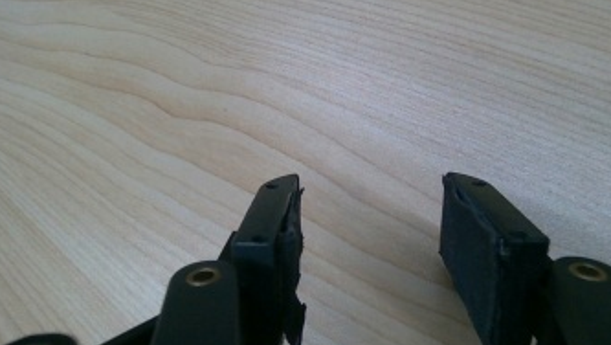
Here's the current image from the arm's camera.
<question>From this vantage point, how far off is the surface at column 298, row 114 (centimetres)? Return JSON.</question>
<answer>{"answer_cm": 15.3}</answer>
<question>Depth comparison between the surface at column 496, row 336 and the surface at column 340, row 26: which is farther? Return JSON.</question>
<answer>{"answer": "surface at column 340, row 26"}</answer>
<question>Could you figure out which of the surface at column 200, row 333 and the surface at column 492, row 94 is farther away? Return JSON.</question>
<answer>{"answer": "surface at column 492, row 94"}</answer>
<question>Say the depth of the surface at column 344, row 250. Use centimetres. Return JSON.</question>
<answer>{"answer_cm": 12.8}</answer>
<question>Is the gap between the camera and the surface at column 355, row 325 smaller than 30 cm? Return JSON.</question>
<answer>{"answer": true}</answer>
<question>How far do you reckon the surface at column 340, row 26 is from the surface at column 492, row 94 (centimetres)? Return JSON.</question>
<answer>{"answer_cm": 6.6}</answer>
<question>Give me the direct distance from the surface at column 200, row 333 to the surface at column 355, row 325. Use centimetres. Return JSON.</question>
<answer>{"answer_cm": 7.2}</answer>
